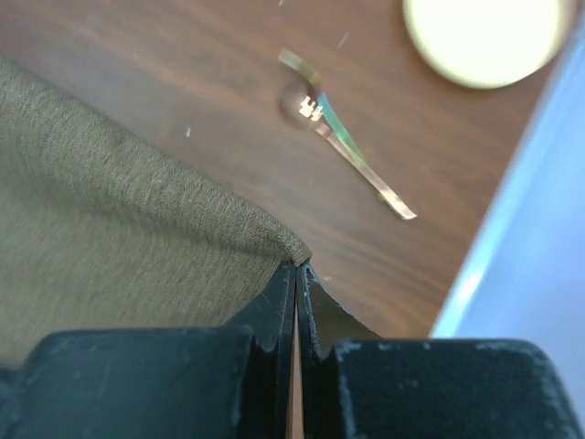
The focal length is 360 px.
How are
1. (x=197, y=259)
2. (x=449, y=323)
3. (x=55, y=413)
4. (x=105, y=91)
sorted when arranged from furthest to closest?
(x=449, y=323), (x=105, y=91), (x=197, y=259), (x=55, y=413)

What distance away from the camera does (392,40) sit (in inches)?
16.51

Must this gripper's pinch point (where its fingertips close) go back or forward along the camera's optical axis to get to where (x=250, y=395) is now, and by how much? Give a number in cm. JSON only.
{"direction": "back", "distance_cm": 10.6}

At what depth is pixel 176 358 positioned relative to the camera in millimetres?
32

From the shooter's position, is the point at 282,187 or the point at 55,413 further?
the point at 282,187

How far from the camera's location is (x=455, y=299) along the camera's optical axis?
1.429 ft

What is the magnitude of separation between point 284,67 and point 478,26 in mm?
236

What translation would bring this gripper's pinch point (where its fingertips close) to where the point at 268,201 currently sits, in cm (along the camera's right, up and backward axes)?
(-3.4, 4.5, -25.9)

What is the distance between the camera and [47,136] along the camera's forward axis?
307 millimetres

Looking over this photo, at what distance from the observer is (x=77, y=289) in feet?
1.229

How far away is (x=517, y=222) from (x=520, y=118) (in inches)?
5.06

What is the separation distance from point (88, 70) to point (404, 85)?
35.5 centimetres

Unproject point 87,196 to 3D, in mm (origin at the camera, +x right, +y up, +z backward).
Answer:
(-195, 27, -327)

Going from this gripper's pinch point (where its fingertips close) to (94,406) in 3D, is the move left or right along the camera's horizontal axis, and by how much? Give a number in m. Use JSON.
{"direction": "left", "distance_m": 0.016}

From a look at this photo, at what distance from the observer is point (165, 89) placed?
39.5 centimetres

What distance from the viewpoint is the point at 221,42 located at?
1.311 feet

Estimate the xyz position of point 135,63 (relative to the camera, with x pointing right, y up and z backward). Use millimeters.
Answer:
(-180, 177, -391)

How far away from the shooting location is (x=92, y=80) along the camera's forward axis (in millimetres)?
386

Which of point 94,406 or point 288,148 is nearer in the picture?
point 94,406

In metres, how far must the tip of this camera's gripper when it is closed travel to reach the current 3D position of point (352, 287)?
0.285

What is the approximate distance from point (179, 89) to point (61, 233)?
198 millimetres

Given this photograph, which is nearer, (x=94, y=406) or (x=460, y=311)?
(x=94, y=406)

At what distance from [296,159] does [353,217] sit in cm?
9.3

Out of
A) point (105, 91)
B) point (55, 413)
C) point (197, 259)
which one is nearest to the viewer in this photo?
point (55, 413)

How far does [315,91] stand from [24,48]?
315mm

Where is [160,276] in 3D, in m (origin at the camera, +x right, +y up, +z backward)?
(-0.139, -0.051, -0.358)

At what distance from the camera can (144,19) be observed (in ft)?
1.282
